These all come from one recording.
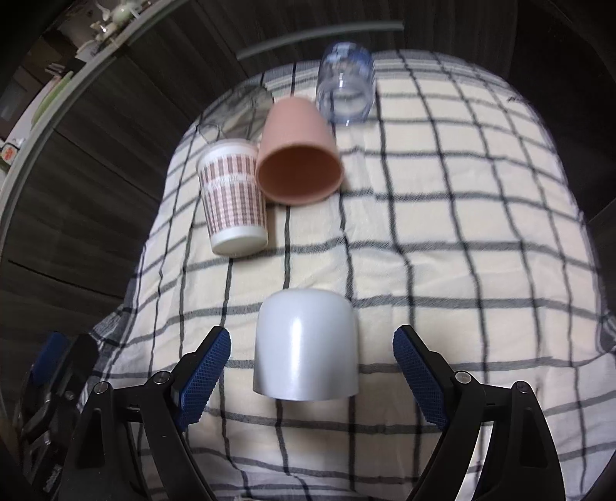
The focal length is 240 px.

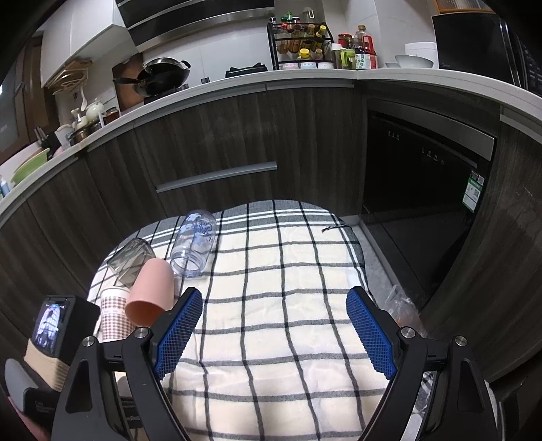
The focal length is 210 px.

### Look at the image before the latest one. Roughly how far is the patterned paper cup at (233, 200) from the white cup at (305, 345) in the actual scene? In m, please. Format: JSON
{"estimate_m": 0.127}

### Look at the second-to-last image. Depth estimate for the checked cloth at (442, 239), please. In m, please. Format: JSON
{"estimate_m": 0.176}

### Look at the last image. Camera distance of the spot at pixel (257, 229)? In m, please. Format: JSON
{"estimate_m": 0.423}

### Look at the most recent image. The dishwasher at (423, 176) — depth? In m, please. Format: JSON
{"estimate_m": 0.473}

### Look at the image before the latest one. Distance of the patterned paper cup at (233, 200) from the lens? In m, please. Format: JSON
{"estimate_m": 0.181}

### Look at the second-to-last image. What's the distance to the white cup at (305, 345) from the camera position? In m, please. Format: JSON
{"estimate_m": 0.122}

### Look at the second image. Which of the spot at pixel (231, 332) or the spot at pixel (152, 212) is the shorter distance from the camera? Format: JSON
{"estimate": "spot at pixel (231, 332)"}

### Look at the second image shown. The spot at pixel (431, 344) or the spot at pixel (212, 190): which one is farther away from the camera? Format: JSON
{"estimate": "spot at pixel (212, 190)"}

